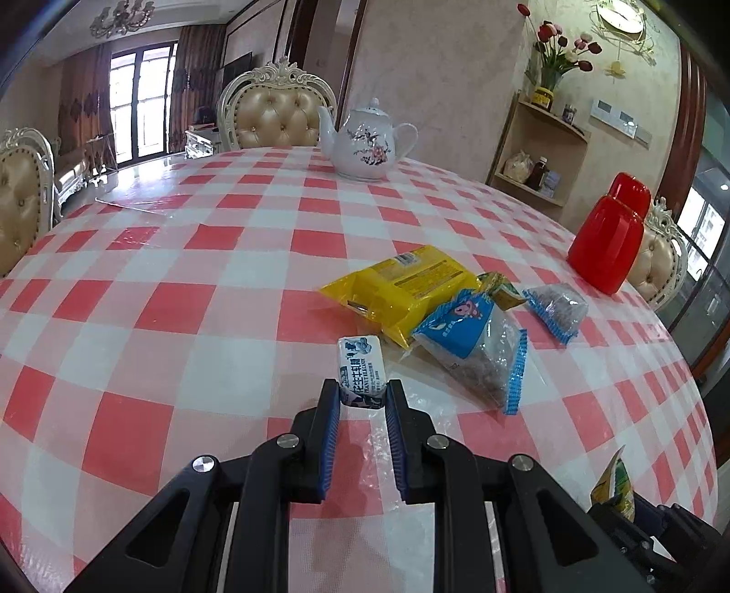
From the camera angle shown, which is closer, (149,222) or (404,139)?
(149,222)

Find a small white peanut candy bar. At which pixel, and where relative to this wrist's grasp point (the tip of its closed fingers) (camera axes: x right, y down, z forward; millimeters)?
[361, 369], offset (0, -11, -11)

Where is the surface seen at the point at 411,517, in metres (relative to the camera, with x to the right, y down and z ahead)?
(0.025, 0.099, 0.110)

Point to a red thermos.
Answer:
[607,241]

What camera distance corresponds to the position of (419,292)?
182 millimetres

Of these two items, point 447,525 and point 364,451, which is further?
point 364,451

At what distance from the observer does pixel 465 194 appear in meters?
0.585

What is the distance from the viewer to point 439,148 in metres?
1.065

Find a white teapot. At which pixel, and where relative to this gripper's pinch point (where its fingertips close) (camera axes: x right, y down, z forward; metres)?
(365, 141), offset (0.007, -0.337, 0.294)

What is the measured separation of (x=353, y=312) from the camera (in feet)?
0.693

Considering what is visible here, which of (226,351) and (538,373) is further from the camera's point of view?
(538,373)

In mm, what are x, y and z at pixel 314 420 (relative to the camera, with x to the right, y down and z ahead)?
(-16, 35, 89)

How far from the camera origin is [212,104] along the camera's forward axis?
2.994m

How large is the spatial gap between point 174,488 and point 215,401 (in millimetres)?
91

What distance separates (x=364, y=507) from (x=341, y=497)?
0.040 feet

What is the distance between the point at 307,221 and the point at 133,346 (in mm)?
233

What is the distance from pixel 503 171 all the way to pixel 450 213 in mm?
805

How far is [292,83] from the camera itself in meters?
0.857

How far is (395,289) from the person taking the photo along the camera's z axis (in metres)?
0.179

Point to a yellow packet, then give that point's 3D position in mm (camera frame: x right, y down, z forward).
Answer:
(402, 283), at (27, -21, 186)

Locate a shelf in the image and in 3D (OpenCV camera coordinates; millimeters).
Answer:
(542, 150), at (783, -709, 873)

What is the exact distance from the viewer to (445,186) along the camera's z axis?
595mm

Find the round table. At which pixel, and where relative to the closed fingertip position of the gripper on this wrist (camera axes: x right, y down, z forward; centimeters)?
[182,256], offset (-16.8, -9.0, 9.2)
